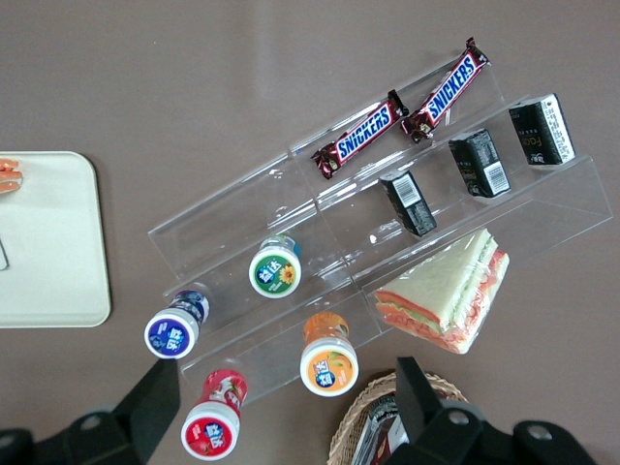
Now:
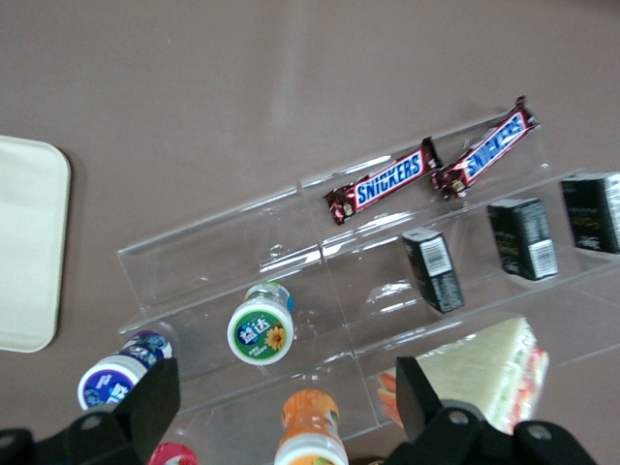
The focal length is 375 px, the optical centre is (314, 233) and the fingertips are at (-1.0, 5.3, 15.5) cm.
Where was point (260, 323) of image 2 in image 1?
[273, 265]
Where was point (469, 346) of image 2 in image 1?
[440, 257]
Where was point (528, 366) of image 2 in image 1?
[489, 265]
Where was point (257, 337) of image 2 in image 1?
[273, 276]
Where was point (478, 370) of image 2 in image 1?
[446, 272]
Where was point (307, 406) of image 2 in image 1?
[321, 323]
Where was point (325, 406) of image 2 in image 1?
[335, 321]
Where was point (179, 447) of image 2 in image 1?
[228, 371]
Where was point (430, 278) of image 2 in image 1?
[405, 209]
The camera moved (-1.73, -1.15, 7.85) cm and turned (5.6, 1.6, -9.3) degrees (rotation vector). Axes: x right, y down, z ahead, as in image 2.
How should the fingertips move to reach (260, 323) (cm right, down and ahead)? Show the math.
In image 1: (273, 265)
Lens distortion: small
Without the rotation = (273, 265) rotated by (-5.6, -1.6, 9.3) degrees = (254, 294)
Disparity in y = 294 - 323 = -29 px
Pixels from centre = 294 - 233 = 61 px
Depth = (focal length × move down - pixels from centre × move ahead) / disparity = (375 × (-1.15) - 61 × 7.85) / (-29) = (-431.25 - 478.85) / (-29) = -910.1 / (-29) = 31.4 cm
Right of the camera = (x - centre x) × depth / focal length = (260 - 314) × 31.4 / 375 = -4.5 cm
Down from the camera = (y - centre y) × depth / focal length = (323 - 233) × 31.4 / 375 = 7.5 cm
From the fingertips = (right, down, depth) - fingertips = (-4.5, 7.5, 31.4) - (-1.0, 5.3, 15.5) = (-3.5, 2.2, 15.9) cm
Between the fingers? no
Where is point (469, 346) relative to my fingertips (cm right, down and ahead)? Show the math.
In image 1: (440, 257)
Lens distortion: small
Without the rotation = (440, 257) rotated by (-5.6, -1.6, 9.3) degrees = (422, 313)
Disparity in x = 422 - 469 = -47 px
Pixels from centre = 422 - 314 = 108 px
Depth = (focal length × move right - pixels from centre × move ahead) / disparity = (375 × (-1.73) - 108 × 7.85) / (-47) = (-648.75 - 847.8) / (-47) = -1496.55 / (-47) = 31.8 cm
Right of the camera = (x - centre x) × depth / focal length = (469 - 314) × 31.8 / 375 = 13.1 cm
Down from the camera = (y - centre y) × depth / focal length = (346 - 233) × 31.8 / 375 = 9.6 cm
From the fingertips = (right, down, depth) - fingertips = (13.1, 9.6, 31.8) - (-1.0, 5.3, 15.5) = (14.1, 4.3, 16.3) cm
Between the fingers? no
